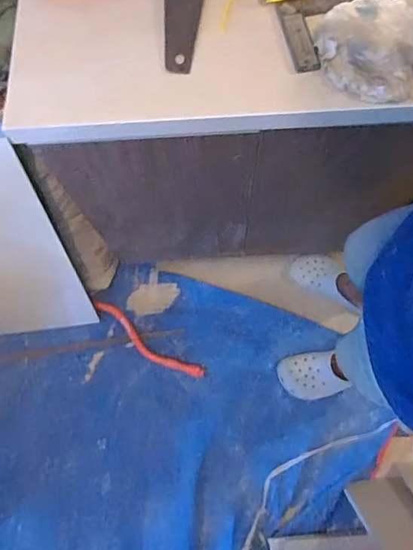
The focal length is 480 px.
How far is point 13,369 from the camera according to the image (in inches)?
55.60

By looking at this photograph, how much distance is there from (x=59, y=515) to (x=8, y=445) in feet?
0.746

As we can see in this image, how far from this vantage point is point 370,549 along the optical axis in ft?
4.142

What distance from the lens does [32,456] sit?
4.568ft

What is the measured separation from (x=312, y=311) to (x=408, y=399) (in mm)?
871

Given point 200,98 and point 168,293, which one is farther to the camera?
point 168,293

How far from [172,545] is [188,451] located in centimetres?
21.9

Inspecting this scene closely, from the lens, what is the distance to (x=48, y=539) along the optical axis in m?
1.353

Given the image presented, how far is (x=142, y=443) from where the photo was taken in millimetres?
1366

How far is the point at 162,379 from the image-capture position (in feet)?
4.612

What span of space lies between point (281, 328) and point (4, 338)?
0.781 m

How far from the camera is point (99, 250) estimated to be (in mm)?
1330

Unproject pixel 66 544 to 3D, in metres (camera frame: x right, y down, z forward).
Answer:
(-0.348, 0.658, 1.354)

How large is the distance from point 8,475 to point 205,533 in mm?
538

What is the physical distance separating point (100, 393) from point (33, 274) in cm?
38.0

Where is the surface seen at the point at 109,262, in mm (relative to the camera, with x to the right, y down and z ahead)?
(-270, -48, 1375)

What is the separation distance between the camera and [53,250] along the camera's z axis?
1246mm

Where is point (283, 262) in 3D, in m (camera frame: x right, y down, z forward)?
(0.233, -0.052, 1.436)

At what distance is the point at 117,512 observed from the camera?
1.358 m

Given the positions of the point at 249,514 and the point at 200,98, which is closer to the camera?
the point at 200,98

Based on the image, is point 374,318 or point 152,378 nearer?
point 374,318
